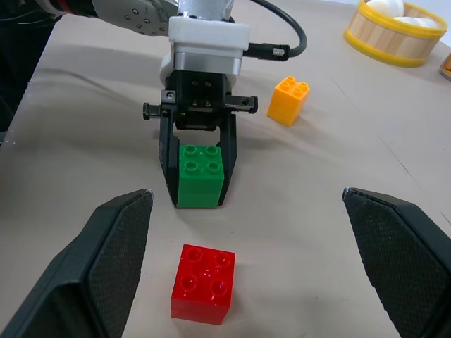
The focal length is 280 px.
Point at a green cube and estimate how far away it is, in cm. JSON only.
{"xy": [201, 170], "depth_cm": 19.8}
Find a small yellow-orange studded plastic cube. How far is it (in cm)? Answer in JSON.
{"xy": [290, 94], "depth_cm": 28.1}
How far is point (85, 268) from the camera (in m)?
0.058
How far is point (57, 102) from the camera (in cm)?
27.7
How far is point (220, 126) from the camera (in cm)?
23.2
